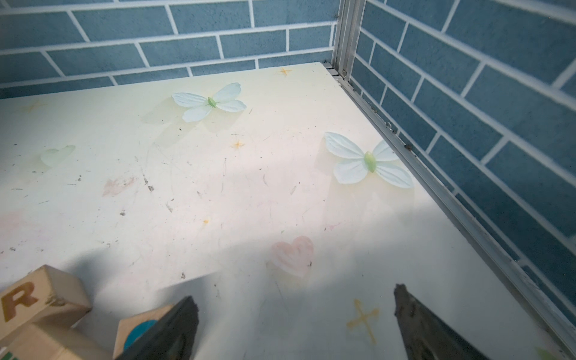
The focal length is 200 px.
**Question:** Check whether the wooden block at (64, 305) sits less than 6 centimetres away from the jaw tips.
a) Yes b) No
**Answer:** b

